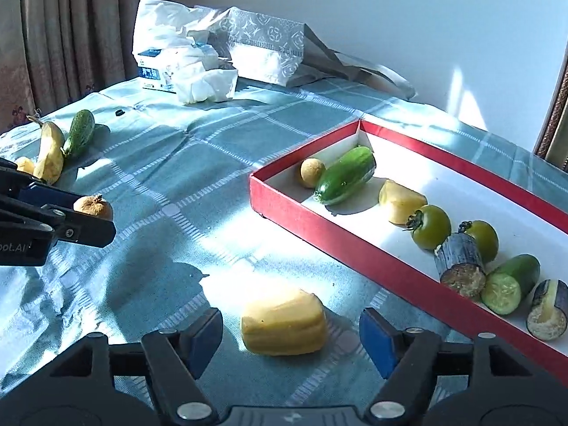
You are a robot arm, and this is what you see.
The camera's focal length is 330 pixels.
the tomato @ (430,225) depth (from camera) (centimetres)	23.3
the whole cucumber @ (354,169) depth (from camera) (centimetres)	28.0
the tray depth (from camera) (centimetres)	20.6
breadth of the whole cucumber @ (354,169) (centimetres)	3.1
